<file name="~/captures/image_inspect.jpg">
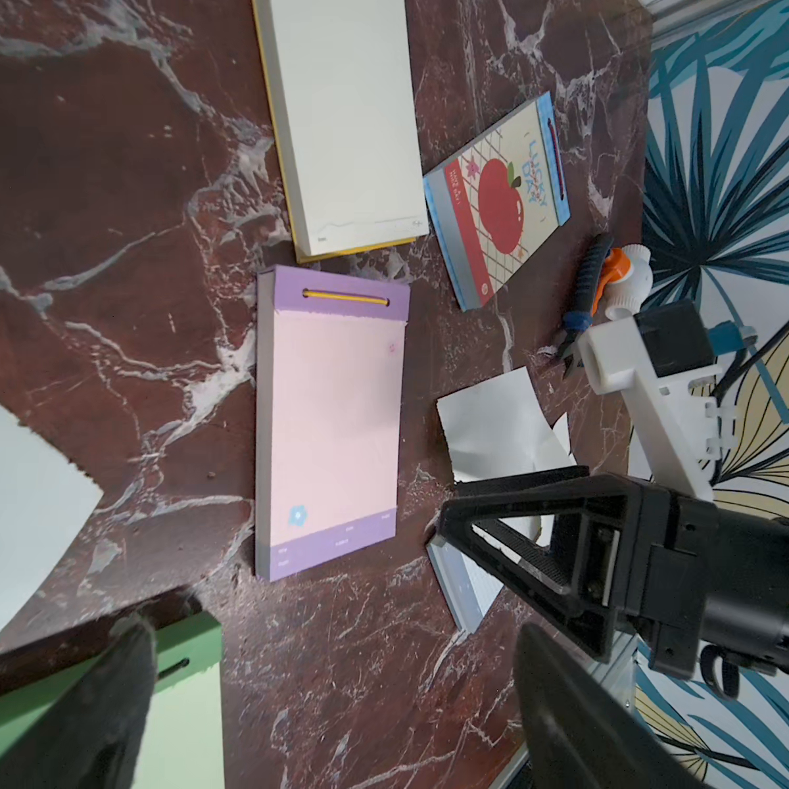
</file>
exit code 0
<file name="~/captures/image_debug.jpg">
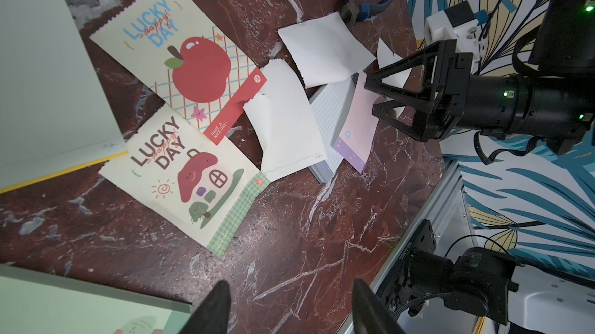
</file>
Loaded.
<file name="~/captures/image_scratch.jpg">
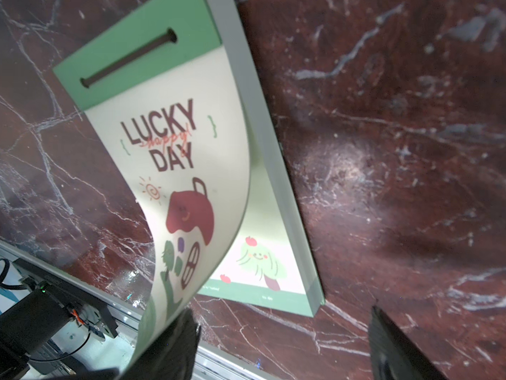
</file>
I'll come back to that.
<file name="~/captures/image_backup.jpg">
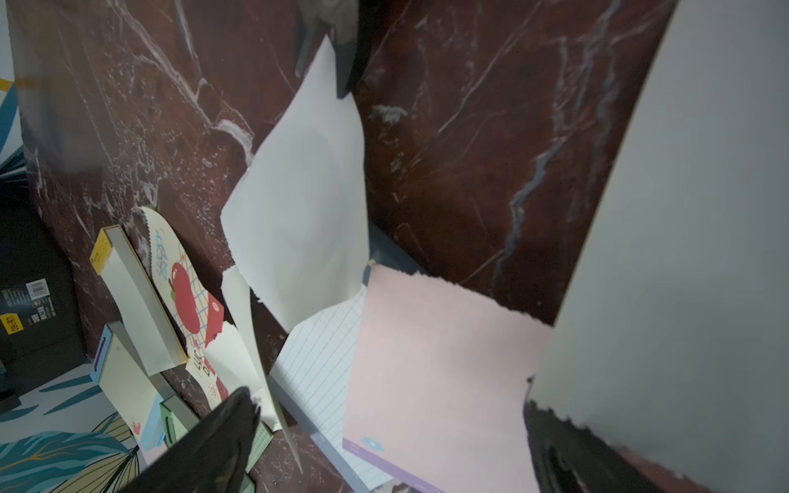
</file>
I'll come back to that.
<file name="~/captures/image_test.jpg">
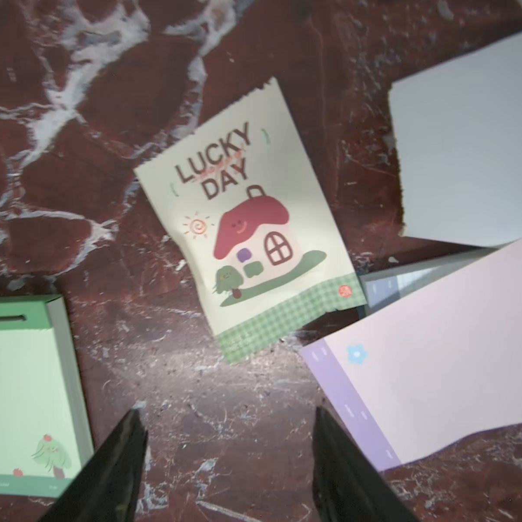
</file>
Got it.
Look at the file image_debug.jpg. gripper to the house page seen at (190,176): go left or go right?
left
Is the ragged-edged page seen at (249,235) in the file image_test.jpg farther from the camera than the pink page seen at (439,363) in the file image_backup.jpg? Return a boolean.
true
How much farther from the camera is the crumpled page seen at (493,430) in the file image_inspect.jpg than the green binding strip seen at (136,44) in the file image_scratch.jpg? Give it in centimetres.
25.1 centimetres
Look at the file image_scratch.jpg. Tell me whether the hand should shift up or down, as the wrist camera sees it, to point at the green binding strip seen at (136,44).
up
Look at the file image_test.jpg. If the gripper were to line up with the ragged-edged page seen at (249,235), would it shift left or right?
right
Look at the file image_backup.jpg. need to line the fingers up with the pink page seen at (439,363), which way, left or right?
right
